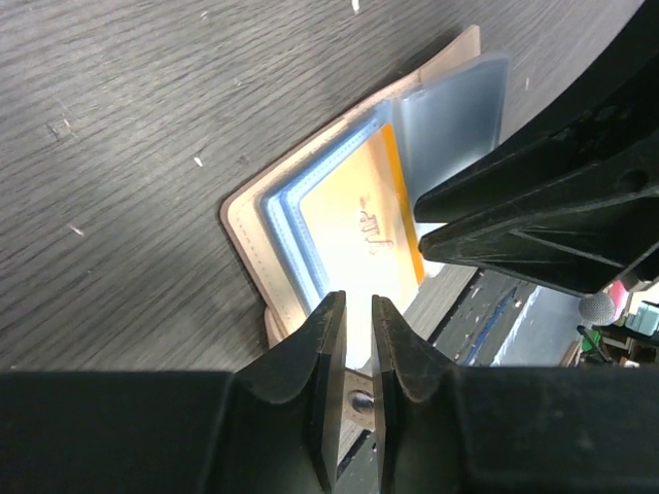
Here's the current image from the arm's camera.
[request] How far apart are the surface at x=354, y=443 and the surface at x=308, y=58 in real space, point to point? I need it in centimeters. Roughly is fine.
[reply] It's about 19 cm.
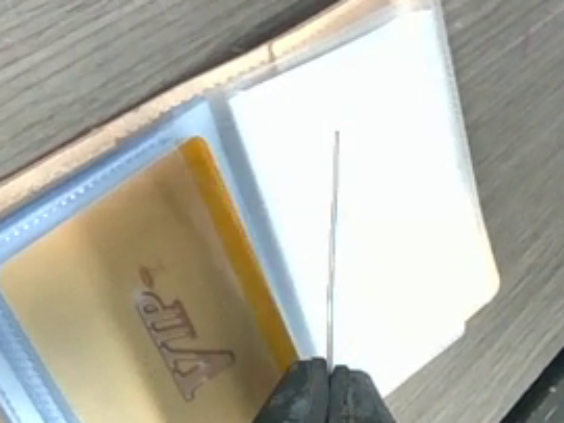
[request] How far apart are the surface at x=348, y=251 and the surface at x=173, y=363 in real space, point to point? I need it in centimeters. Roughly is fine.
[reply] It's about 6 cm.
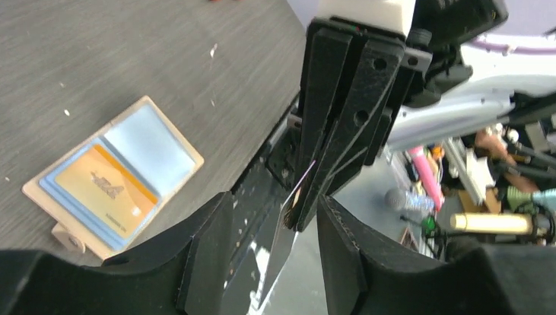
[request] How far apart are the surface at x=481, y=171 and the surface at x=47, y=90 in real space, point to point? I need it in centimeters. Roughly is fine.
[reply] It's about 148 cm.
